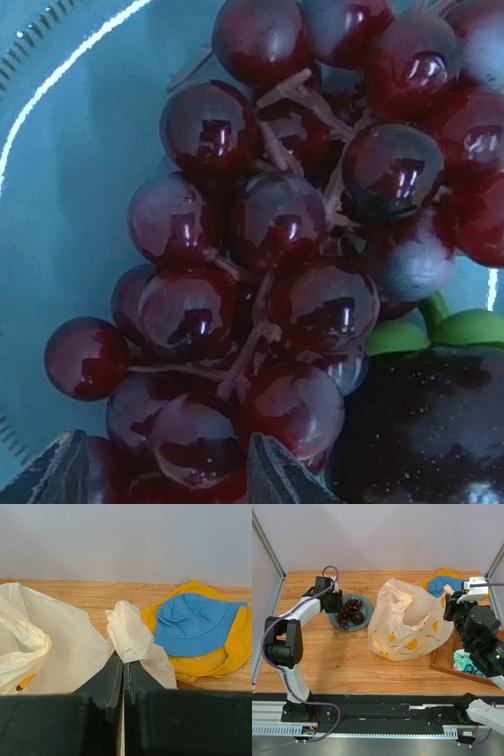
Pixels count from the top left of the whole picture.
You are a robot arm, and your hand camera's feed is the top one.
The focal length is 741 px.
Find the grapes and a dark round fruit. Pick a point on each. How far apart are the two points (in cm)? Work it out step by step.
Grapes: pixel (287, 252), depth: about 15.2 cm
Dark round fruit: pixel (467, 448), depth: about 16.3 cm
Difference in the image plane: about 5.9 cm
Depth difference = 16.3 - 15.2 = 1.1 cm
Distance = sqrt(difference in the image plane^2 + depth difference^2) = sqrt(5.9^2 + 1.1^2) = 6.0 cm
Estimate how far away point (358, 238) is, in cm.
16.3
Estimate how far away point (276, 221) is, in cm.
15.1
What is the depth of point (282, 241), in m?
0.151
